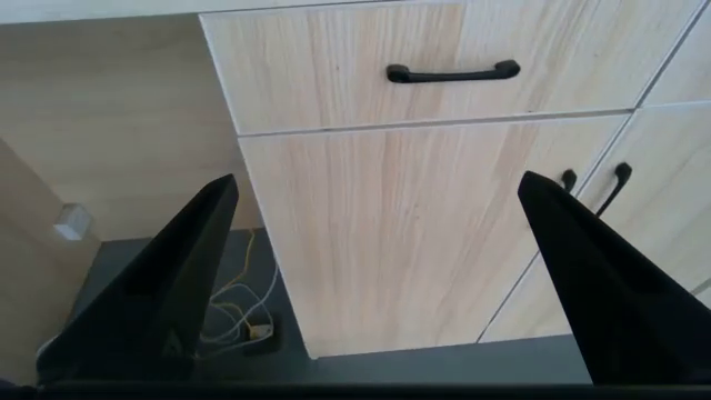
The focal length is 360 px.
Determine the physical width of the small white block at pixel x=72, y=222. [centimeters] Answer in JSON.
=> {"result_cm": 11.1}
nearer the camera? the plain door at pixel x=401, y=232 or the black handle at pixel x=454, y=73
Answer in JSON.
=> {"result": "black handle"}
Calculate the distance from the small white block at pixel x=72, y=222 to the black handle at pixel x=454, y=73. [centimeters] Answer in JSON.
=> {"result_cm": 133.1}
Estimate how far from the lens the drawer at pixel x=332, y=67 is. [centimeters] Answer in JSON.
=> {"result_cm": 33.9}
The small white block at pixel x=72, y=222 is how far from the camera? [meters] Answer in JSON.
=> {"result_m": 1.183}
